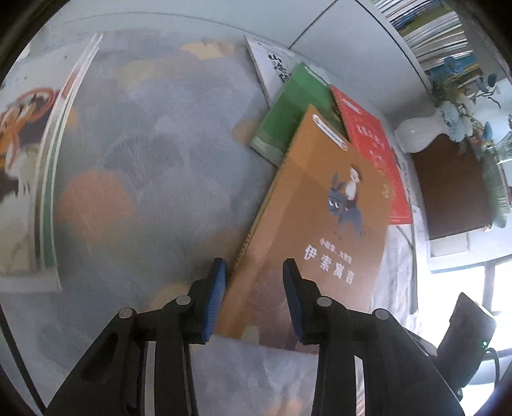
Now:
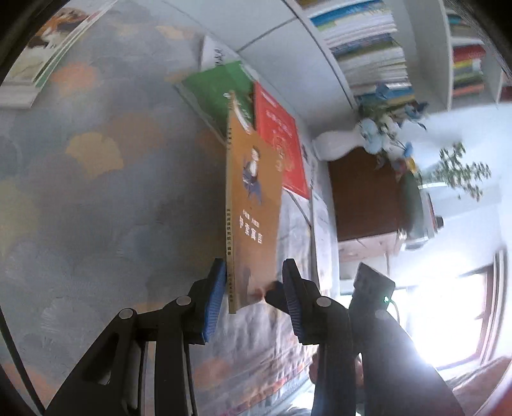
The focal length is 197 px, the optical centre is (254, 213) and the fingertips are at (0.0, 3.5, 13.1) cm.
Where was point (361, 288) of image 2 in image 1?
[459, 325]
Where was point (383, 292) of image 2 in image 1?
[483, 335]
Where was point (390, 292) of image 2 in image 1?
[489, 334]
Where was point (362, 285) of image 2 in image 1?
[461, 323]
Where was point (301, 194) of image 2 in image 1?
[407, 221]
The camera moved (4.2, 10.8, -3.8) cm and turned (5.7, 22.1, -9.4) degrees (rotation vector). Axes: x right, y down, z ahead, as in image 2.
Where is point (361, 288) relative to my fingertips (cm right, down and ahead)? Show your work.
Match in image 1: (459, 325)
Lens distortion: too large to triangulate
Depth by eye ~ 21.4 cm
Right of the camera ~ 13.8 cm
Down from the camera ~ 9.7 cm
Offset = (right, down, depth) - fingertips = (13.8, 9.7, 21.4) - (0.0, 3.5, 13.1) = (13.8, 6.2, 8.3) cm
Between the fingers? no
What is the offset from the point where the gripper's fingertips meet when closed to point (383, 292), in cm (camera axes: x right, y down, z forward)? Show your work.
Match in image 1: (483, 335)
Lens distortion: too large to triangulate
Depth by eye ~ 16.7 cm
Right of the camera ~ 14.1 cm
Down from the camera ~ 8.6 cm
Offset = (right, down, depth) - fingertips = (14.1, 8.6, 16.7) - (0.0, 3.5, 13.1) = (14.1, 5.1, 3.6) cm
Between the fingers? no
